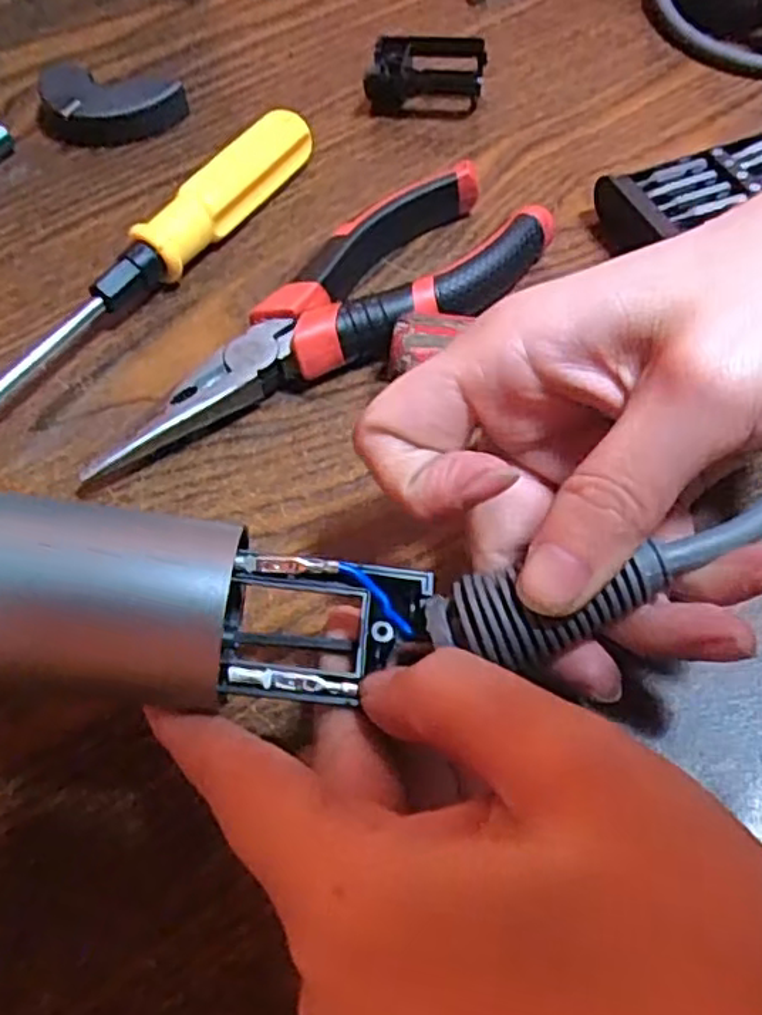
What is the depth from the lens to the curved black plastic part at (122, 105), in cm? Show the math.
Edges: (37, 91), (189, 112)
Real span across the line of sight ≈ 6.0 cm
Apparent span = √((189 - 37)² + (112 - 91)²) = 153 px
Focal length ≈ 810 px
Distance = focal length × real span / apparent span = 810 × 6.0 / 153 = 31.8 cm
